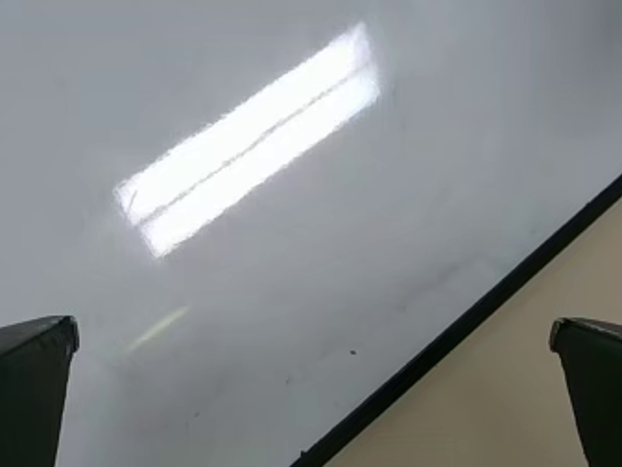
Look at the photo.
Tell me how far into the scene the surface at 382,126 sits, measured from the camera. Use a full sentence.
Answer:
The distance between the lens and the surface at 382,126 is 7 in.
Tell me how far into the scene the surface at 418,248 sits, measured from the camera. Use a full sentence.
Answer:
The distance between the lens and the surface at 418,248 is 7 in.
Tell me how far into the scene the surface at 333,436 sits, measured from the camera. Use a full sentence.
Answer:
The distance between the lens and the surface at 333,436 is 6 in.
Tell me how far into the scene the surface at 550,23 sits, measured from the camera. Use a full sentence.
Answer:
The distance between the lens and the surface at 550,23 is 8 in.
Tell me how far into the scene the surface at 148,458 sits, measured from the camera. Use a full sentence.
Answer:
The distance between the lens and the surface at 148,458 is 6 in.
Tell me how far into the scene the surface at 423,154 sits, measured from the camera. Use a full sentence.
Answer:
The distance between the lens and the surface at 423,154 is 7 in.
